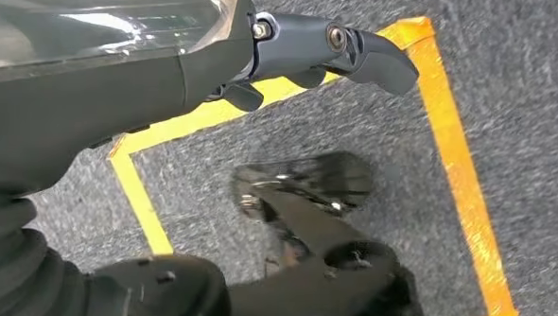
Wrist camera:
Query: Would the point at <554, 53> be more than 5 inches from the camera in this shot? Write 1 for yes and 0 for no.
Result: 1
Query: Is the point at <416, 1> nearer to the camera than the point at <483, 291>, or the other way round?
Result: point at <416, 1>
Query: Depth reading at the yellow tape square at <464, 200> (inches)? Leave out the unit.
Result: 12.4
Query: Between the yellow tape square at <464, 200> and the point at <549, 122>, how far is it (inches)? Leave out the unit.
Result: 3.3
